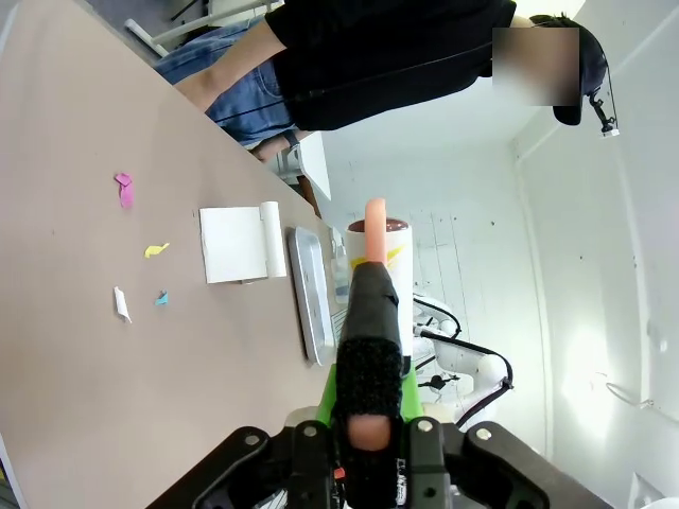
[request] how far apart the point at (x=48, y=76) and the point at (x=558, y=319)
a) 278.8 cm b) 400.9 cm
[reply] b) 400.9 cm
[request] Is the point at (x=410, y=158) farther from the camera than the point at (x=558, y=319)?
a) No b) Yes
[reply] b) Yes
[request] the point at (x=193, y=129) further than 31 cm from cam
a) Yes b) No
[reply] a) Yes
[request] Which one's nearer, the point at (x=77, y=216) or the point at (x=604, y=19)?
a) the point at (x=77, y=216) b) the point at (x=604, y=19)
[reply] a) the point at (x=77, y=216)
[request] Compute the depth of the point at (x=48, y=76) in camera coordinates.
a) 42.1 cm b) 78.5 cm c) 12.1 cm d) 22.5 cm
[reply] d) 22.5 cm
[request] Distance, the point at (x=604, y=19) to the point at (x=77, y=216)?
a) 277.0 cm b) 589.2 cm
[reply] a) 277.0 cm
